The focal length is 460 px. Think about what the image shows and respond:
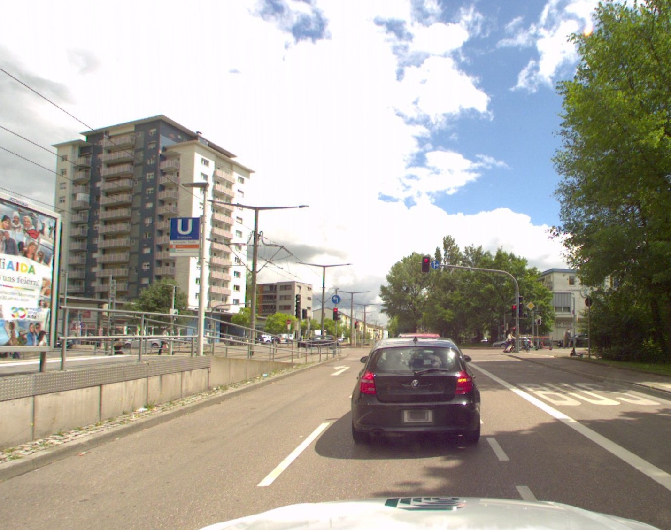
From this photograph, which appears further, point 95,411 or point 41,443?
point 95,411

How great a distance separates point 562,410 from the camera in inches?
298

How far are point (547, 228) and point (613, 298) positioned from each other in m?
6.82

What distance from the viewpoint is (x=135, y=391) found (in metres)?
8.42

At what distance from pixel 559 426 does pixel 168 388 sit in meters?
7.30

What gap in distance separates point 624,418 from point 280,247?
25.9 metres

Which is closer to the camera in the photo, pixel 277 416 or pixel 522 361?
pixel 277 416

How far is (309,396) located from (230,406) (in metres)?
1.80

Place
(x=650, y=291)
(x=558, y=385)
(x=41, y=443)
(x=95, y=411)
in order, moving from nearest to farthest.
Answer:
(x=41, y=443), (x=95, y=411), (x=558, y=385), (x=650, y=291)

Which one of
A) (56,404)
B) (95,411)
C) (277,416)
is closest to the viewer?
(56,404)

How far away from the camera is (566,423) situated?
642cm

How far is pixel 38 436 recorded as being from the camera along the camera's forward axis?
6.40 meters

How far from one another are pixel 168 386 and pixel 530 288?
5190cm

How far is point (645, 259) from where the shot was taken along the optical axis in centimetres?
1279

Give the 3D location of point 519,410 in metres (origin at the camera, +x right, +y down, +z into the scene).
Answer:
(3.42, 2.65, 7.75)

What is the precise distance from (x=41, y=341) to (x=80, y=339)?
0.77m

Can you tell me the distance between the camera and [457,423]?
526 centimetres

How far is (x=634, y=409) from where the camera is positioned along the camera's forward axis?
736 centimetres

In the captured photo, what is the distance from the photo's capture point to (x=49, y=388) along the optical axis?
259 inches

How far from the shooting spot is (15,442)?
6051mm

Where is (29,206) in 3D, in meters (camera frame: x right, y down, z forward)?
(-3.80, -0.67, 6.79)

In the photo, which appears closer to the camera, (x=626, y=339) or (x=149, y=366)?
(x=149, y=366)

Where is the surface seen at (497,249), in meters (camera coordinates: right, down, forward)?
(25.91, -2.56, 69.45)
